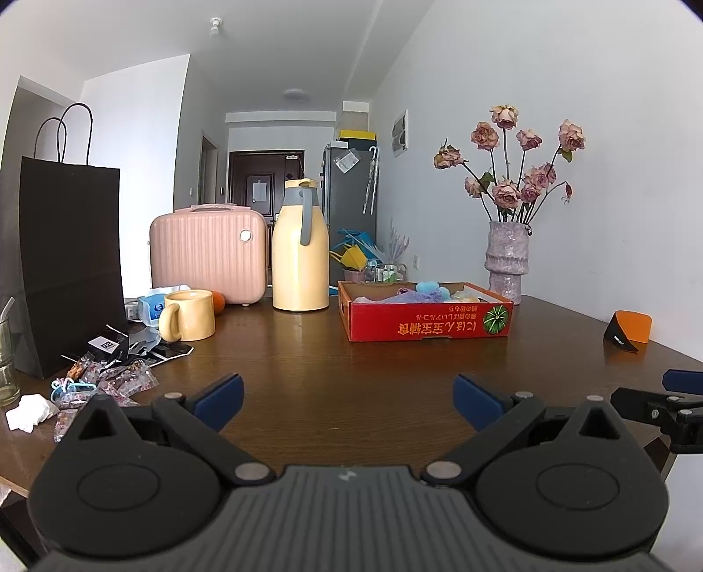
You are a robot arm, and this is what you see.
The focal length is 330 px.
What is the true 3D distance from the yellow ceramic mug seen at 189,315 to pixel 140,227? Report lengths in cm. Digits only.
268.6
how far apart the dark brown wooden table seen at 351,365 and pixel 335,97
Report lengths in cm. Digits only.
416.3
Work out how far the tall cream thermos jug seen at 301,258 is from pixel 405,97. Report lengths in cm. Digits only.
225.8
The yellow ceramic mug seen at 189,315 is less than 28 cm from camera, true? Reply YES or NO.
NO
